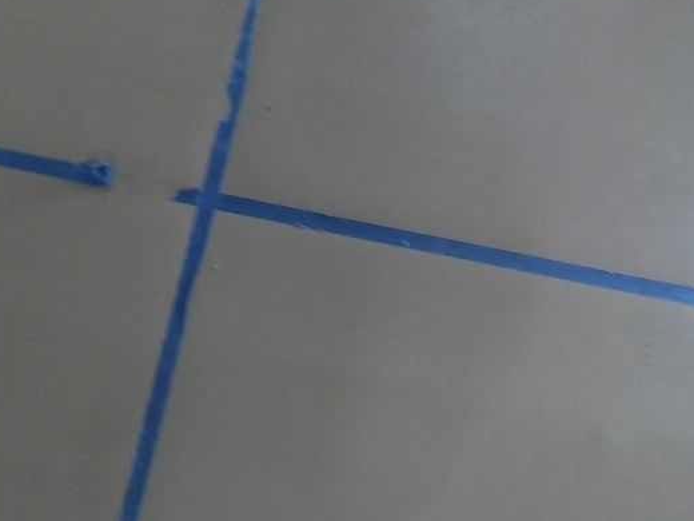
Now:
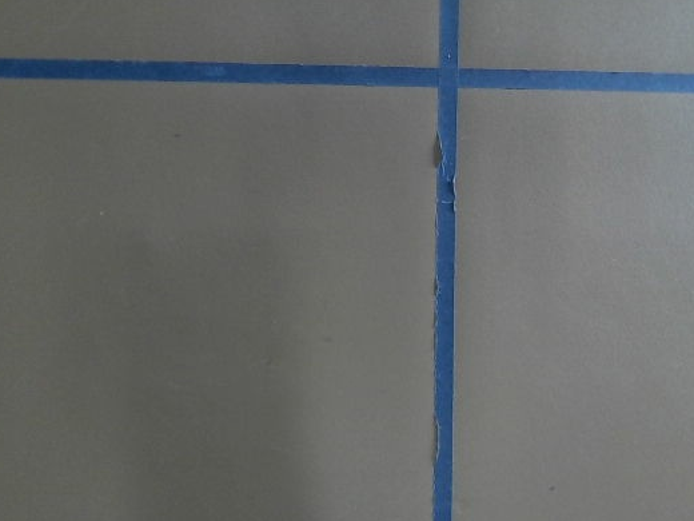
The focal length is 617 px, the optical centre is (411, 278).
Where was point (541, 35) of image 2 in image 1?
out of view
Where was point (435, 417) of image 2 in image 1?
out of view
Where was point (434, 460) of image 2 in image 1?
out of view
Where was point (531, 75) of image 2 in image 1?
out of view
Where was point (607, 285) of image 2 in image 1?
out of view
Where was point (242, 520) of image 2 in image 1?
out of view
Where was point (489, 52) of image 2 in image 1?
out of view
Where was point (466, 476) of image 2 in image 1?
out of view
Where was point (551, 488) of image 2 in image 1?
out of view
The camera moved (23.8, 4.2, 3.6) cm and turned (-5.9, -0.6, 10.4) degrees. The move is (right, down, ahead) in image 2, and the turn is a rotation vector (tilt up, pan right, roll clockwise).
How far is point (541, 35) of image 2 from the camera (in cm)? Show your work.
Match in image 1: out of view, so can't triangulate
Estimated depth ~ 32.4 cm
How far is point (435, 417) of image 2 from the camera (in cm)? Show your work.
Match in image 1: out of view, so can't triangulate
Estimated depth ~ 33.1 cm
